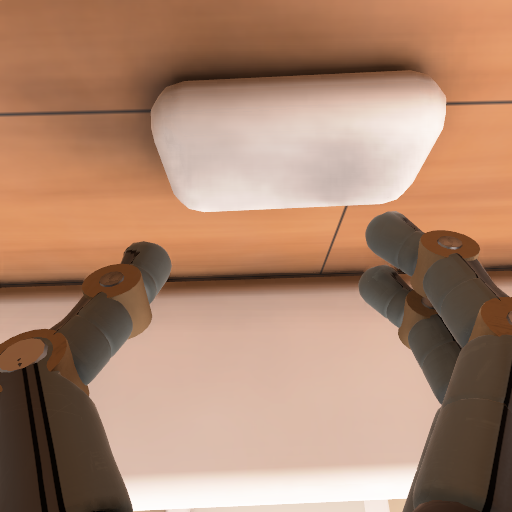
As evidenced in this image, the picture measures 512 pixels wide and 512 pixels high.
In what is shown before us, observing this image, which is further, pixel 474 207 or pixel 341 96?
pixel 474 207

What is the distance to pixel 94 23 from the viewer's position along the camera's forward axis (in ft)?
0.32

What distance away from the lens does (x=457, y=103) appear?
0.13 meters

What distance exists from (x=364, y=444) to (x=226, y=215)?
140 mm

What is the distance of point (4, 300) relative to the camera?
0.761 feet

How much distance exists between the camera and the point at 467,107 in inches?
5.05

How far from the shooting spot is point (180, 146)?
0.11 metres

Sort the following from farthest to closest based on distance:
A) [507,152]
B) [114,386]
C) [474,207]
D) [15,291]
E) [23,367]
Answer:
[15,291], [114,386], [474,207], [507,152], [23,367]

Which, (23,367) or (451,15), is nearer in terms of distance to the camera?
(23,367)

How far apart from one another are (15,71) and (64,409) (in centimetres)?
10.0

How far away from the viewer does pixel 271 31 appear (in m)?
0.10

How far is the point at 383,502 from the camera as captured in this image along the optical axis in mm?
856

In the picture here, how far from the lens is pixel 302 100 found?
102mm

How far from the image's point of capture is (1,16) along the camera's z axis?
9.6 cm

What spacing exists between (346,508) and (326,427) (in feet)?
2.72

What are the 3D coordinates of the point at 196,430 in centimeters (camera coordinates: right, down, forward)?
(-3.2, 9.3, 19.8)

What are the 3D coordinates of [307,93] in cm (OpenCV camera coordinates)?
(1.4, -4.5, 10.3)

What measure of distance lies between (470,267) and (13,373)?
97mm

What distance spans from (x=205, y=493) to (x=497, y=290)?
0.576 feet

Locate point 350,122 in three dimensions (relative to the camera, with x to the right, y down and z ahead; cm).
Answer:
(2.6, -3.7, 10.3)

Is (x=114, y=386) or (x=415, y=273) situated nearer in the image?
(x=415, y=273)

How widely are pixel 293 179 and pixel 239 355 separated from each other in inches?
5.06

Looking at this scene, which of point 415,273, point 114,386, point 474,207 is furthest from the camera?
point 114,386
